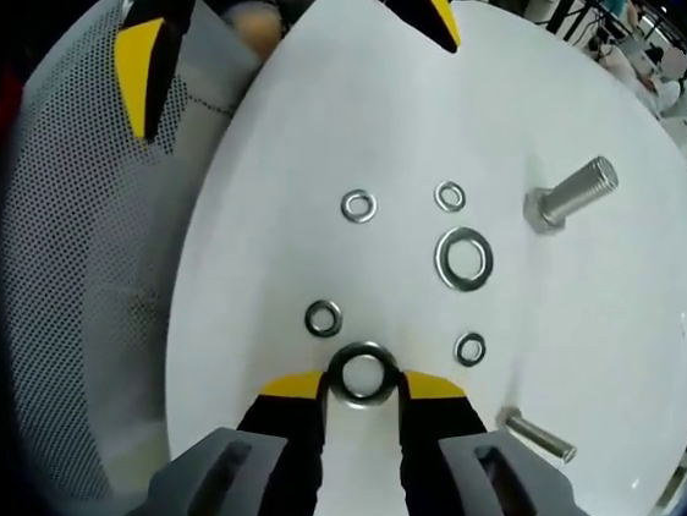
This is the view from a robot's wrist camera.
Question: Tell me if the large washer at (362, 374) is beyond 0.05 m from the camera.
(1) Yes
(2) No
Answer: 1

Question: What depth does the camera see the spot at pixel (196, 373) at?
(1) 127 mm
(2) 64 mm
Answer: 1

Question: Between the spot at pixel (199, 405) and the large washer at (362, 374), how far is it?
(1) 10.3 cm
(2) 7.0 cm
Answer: 1

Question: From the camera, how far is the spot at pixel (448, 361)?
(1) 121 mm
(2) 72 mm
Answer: 1

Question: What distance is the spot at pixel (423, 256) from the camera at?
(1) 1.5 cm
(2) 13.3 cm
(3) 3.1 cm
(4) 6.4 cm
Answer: 2

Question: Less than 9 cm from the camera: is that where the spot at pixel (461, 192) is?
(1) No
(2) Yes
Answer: 1

